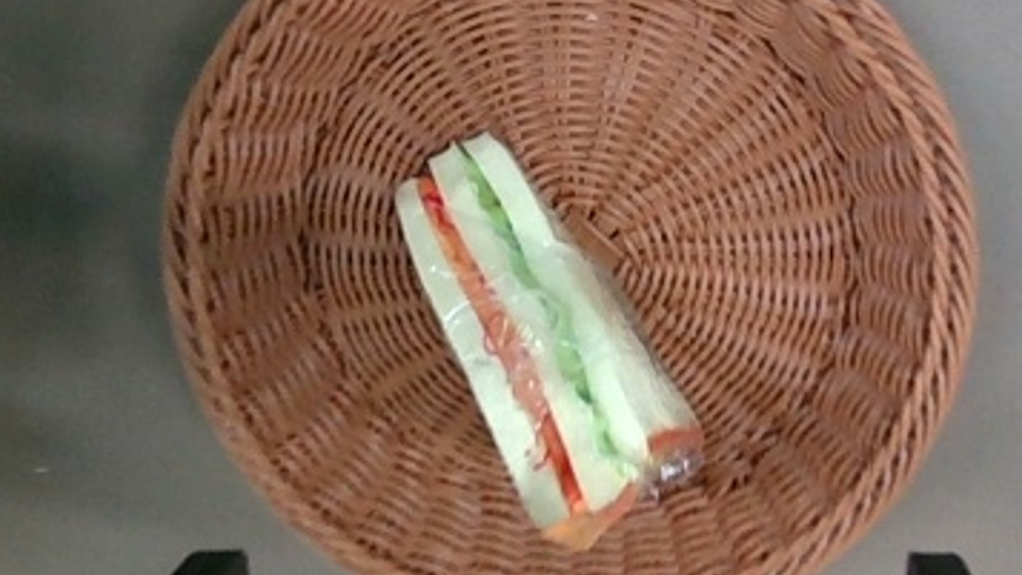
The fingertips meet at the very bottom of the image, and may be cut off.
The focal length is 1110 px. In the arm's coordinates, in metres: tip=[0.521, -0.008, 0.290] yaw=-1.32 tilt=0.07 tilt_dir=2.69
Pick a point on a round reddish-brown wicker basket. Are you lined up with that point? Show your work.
Round reddish-brown wicker basket: pixel (319, 84)
Where the gripper would land: (662, 196)
Error right in the picture ≈ -0.129 m
Error up in the picture ≈ 0.046 m
Picture right, in the arm's axes = (cos(yaw), sin(yaw)) = (cos(-1.32), sin(-1.32)) = (0.248, -0.969)
Picture up, in the arm's axes = (-sin(yaw), cos(yaw)) = (0.969, 0.248)
Move = error right × picture right + error up × picture up = -0.129 × (0.248, -0.969) + 0.046 × (0.969, 0.248) = (0.013, 0.136) m
Target = tip + move = (0.521, -0.008) + (0.013, 0.136) = (0.534, 0.128) m
Length of the move = √(0.013² + 0.136²) = 0.137 m
Lined up (within 0.02 m)? 0.137 ≥ 0.02, so no
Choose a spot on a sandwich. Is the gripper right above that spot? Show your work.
Sandwich: pixel (548, 344)
Where the gripper would land: (662, 196)
Error right in the picture ≈ -0.036 m
Error up in the picture ≈ -0.034 m
Picture right, in the arm's axes = (cos(yaw), sin(yaw)) = (cos(-1.32), sin(-1.32)) = (0.248, -0.969)
Picture up, in the arm's axes = (-sin(yaw), cos(yaw)) = (0.969, 0.248)
Move = error right × picture right + error up × picture up = -0.036 × (0.248, -0.969) + (-0.034) × (0.969, 0.248) = (-0.042, 0.026) m
Target = tip + move = (0.521, -0.008) + (-0.042, 0.026) = (0.479, 0.018) m
Length of the move = √((-0.042)² + 0.026²) = 0.049 m
Lined up (within 0.02 m)? 0.049 ≥ 0.02, so no
